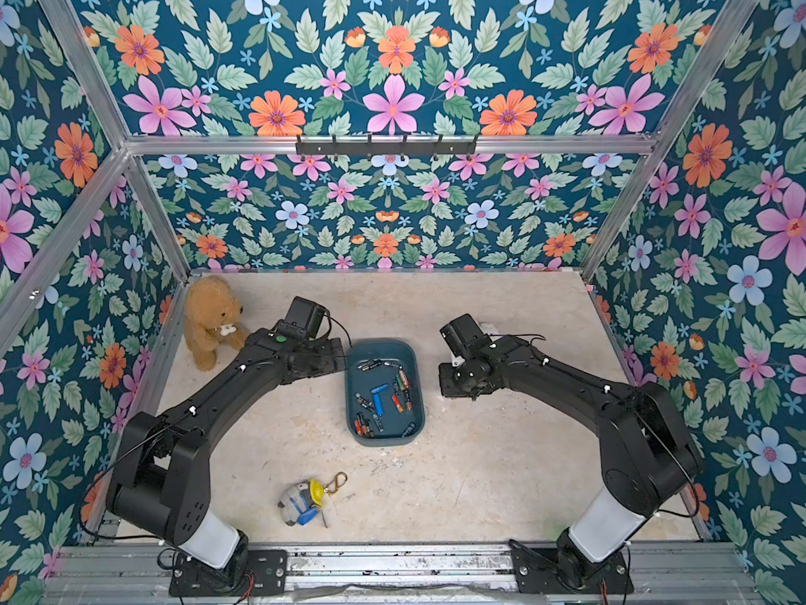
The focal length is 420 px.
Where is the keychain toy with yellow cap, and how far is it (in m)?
(301, 504), 0.787 m
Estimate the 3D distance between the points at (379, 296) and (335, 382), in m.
0.299
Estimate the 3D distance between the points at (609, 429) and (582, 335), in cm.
68.6
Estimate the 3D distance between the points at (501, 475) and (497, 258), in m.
0.623
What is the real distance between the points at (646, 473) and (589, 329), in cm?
72.0
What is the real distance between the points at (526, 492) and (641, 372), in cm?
46.1
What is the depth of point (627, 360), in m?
1.092
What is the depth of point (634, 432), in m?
0.468
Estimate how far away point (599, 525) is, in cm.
58.9
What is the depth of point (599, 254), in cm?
120.1
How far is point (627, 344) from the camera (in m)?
1.096
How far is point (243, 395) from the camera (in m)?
0.672
